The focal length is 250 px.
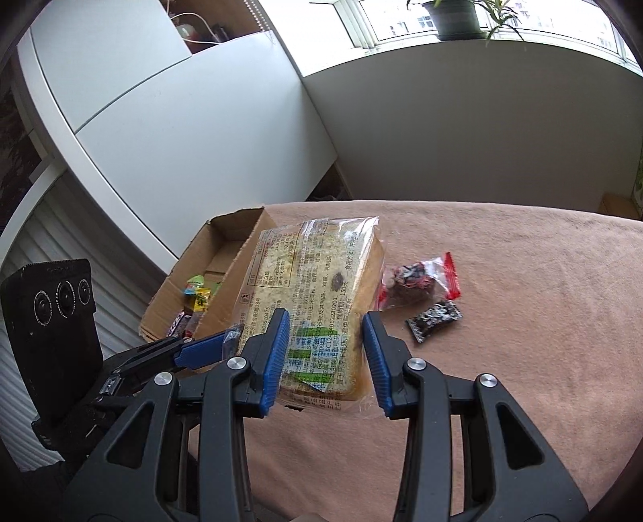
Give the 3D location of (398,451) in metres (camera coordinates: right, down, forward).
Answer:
(0.060, 0.157, 0.142)

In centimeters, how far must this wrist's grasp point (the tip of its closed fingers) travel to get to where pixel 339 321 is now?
2.0

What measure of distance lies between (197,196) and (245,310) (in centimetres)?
39.8

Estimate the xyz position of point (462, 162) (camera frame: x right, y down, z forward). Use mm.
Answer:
(409, -268, 607)

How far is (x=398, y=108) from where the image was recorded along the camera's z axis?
58.3 centimetres

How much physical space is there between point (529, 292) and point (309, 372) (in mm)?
219

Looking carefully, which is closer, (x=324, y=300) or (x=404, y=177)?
(x=324, y=300)

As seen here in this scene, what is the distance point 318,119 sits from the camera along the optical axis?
0.720 meters

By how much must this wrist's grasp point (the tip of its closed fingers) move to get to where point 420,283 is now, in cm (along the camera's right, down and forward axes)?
(8.8, -0.9, 8.3)

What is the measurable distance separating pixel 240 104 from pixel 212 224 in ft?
0.990

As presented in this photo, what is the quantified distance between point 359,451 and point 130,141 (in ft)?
1.778

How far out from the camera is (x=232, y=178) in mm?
508

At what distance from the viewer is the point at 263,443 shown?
18.4 cm

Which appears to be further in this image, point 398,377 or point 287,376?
point 287,376

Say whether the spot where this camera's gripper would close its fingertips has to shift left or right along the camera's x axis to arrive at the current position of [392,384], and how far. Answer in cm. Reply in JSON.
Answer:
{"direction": "right", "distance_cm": 2.1}

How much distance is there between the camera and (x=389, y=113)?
0.606 meters

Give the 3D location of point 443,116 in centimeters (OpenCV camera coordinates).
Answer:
(32.4, -36.9, 53.4)

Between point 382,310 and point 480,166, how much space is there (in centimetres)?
61.6

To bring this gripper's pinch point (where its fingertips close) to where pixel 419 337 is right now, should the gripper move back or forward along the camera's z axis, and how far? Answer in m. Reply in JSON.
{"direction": "forward", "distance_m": 0.074}

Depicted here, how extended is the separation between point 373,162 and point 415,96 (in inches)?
11.01

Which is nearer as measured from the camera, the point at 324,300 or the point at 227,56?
the point at 324,300

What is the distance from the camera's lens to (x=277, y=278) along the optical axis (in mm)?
138

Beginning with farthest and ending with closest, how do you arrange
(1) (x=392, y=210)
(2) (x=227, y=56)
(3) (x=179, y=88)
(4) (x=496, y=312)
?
(2) (x=227, y=56), (3) (x=179, y=88), (1) (x=392, y=210), (4) (x=496, y=312)

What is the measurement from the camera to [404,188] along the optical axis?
79.0 cm

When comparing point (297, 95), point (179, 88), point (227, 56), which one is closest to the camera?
point (179, 88)

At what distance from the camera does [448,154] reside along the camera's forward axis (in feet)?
2.017

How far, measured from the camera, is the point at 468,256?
0.769ft
